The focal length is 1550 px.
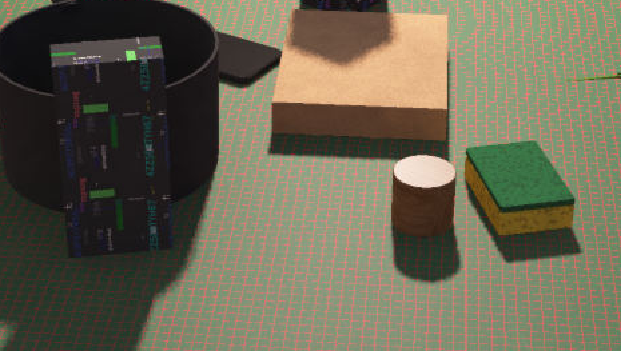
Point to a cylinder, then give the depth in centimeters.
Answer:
[424, 196], 127.1 centimeters

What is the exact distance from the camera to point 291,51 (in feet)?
4.950

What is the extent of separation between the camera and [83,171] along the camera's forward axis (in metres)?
1.222

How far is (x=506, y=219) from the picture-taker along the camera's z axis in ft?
4.219

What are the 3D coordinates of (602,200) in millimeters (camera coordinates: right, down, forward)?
(253, 22, 1344)

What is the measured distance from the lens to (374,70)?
1476mm

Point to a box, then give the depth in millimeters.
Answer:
[112,146], 1215 millimeters

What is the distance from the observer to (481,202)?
4.369 feet

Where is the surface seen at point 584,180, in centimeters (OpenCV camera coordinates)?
(24.1, 0.5, 137.1)

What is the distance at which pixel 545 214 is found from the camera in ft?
4.238

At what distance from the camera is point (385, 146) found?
142.1 cm

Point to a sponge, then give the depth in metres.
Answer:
(518, 188), 1.304 metres

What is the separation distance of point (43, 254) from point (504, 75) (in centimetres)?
52.0

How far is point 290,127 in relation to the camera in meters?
1.434
